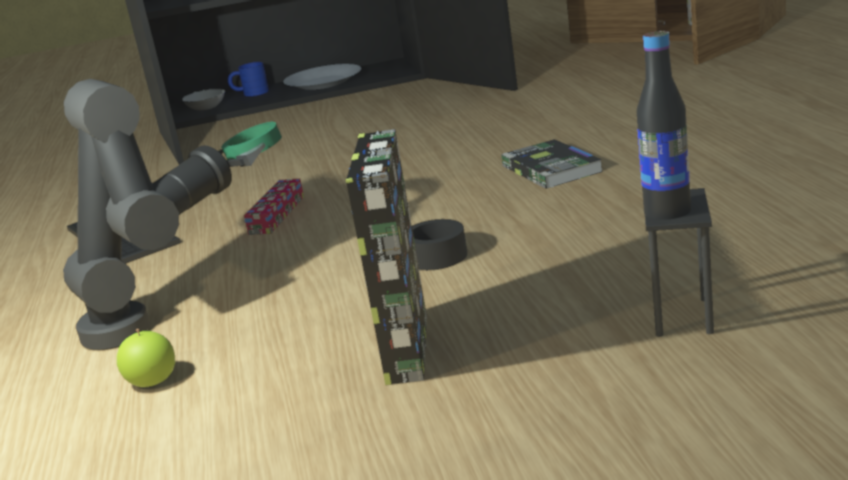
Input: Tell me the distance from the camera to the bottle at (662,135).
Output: About 1.23 m
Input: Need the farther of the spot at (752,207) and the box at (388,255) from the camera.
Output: The spot at (752,207)
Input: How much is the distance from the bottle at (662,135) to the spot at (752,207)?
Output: About 0.52 m
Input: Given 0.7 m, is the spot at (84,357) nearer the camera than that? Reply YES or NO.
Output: NO
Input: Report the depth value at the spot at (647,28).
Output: About 2.85 m
